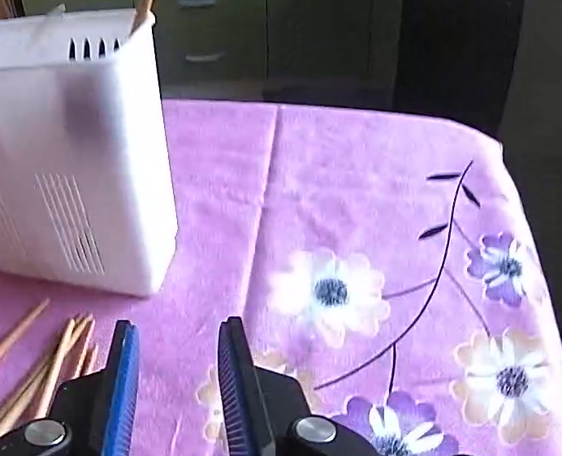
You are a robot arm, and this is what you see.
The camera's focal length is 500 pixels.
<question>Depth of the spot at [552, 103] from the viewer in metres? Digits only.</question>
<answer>0.849</answer>
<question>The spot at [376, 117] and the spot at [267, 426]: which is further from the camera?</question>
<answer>spot at [376, 117]</answer>
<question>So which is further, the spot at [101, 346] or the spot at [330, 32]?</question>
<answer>spot at [330, 32]</answer>
